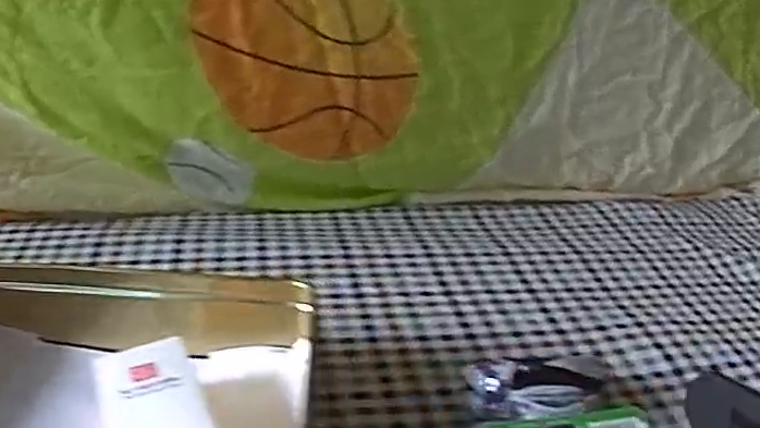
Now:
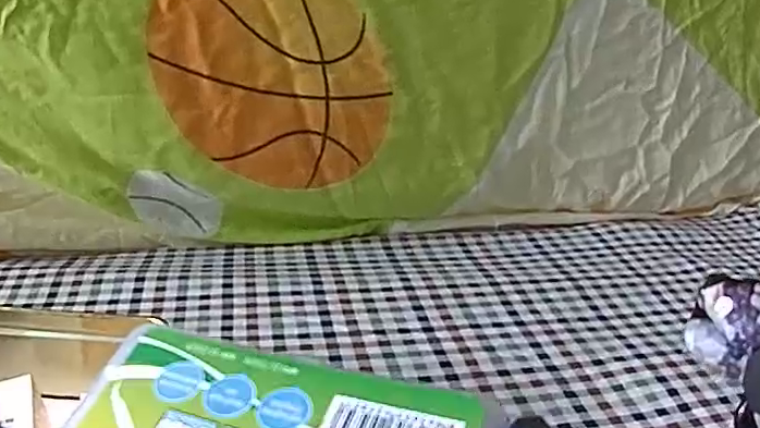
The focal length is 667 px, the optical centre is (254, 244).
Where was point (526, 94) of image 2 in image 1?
[540, 79]
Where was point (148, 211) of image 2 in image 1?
[184, 178]
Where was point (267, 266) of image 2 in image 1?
[297, 231]
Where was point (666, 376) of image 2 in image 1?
[663, 343]
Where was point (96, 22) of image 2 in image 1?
[144, 0]
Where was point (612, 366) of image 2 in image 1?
[614, 332]
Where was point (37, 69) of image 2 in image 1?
[86, 42]
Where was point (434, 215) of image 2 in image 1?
[450, 188]
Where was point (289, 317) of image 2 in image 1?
[321, 278]
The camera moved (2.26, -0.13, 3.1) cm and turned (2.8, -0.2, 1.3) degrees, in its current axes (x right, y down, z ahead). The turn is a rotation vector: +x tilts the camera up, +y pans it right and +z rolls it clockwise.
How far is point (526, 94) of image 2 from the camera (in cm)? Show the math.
Same point in image 1: (540, 79)
Lens distortion: too large to triangulate
Estimated depth: about 42.6 cm
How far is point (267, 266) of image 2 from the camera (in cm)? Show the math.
Same point in image 1: (297, 231)
Lens distortion: small
Without the rotation = (297, 231) rotated by (-2.8, 0.2, -1.3) degrees = (299, 263)
Parallax in x = 299 - 267 = 32 px
Pixels from centre = 299 - 254 = 45 px
Depth = (focal length * move right - pixels from centre * move ahead) / parallax = (667 * 2.26 - 45 * 3.1) / 32 = (1507.42 - 139.5) / 32 = 1367.92 / 32 = 42.7 cm
